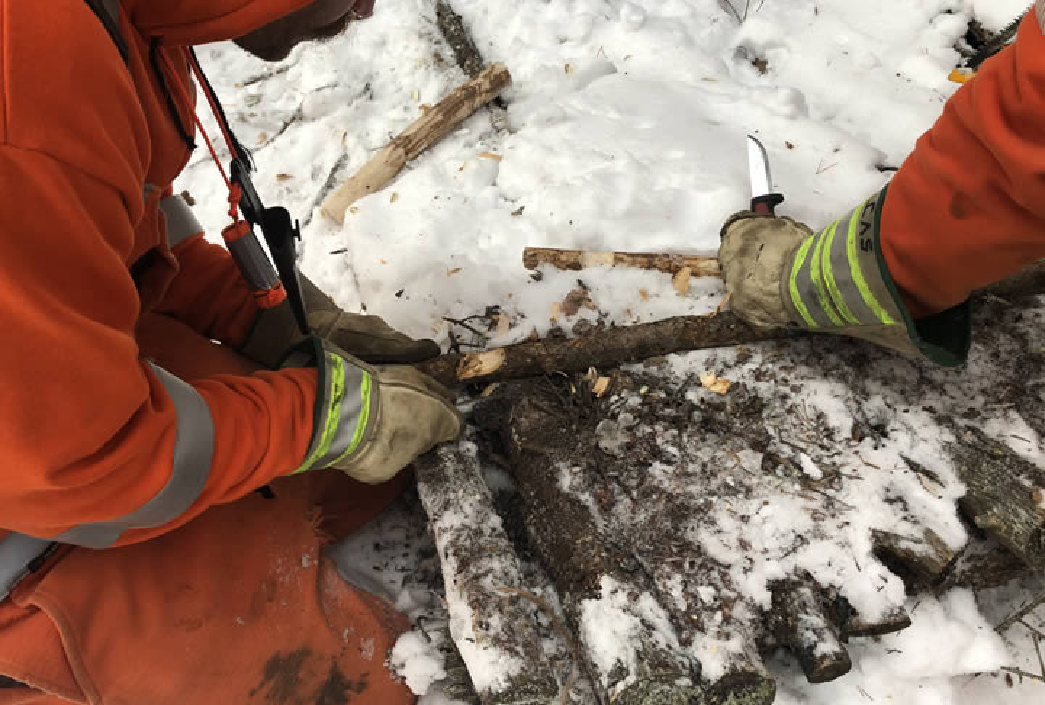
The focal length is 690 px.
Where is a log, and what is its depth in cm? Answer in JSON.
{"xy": [620, 261], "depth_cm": 77.9}
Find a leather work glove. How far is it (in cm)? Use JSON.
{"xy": [832, 285], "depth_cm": 59.5}
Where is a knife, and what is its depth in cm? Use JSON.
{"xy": [761, 180], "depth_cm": 78.3}
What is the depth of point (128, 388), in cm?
42.1
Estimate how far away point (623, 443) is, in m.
0.66
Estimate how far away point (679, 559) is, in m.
0.60
